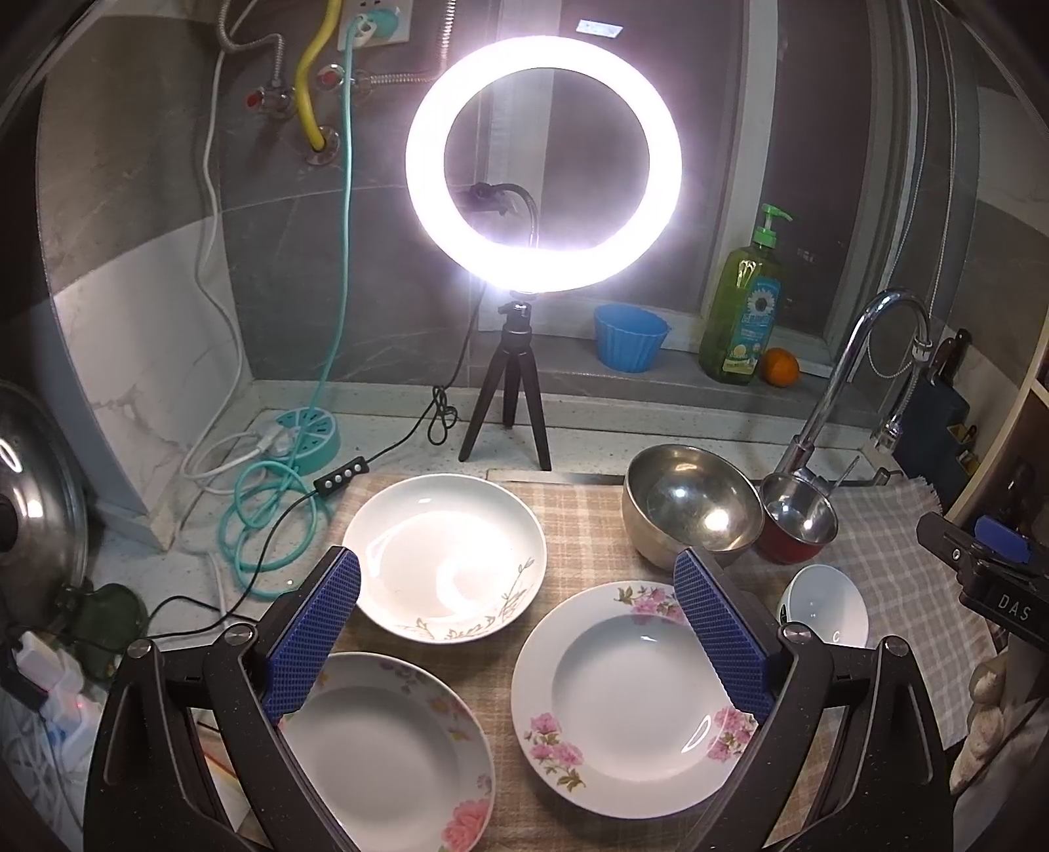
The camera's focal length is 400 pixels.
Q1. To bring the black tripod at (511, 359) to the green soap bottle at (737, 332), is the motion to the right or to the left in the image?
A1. Right

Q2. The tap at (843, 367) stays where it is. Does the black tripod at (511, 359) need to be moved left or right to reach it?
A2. Right

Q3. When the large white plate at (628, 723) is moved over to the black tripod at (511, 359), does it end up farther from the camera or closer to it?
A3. Farther

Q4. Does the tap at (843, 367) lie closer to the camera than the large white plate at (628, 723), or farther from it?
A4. Farther

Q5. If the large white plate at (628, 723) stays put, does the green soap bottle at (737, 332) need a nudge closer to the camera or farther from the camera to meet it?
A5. Closer

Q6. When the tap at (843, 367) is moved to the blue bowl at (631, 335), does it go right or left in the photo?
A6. Left

